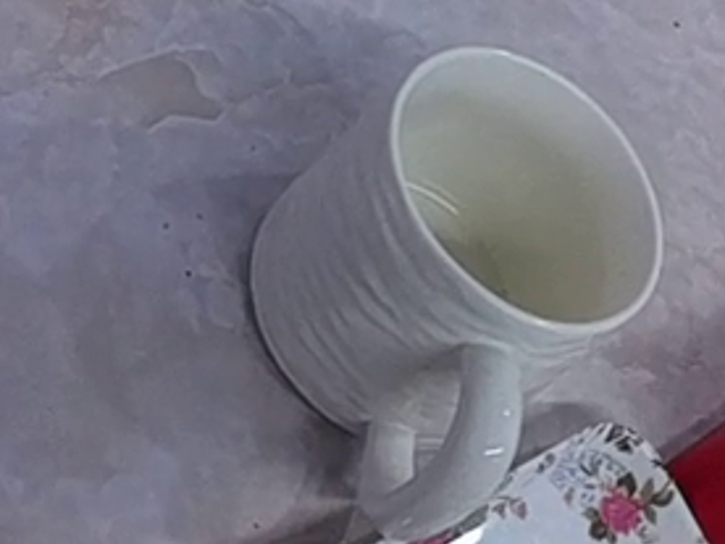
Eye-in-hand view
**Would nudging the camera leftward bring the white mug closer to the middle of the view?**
no

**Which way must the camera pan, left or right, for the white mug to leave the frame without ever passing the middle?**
left

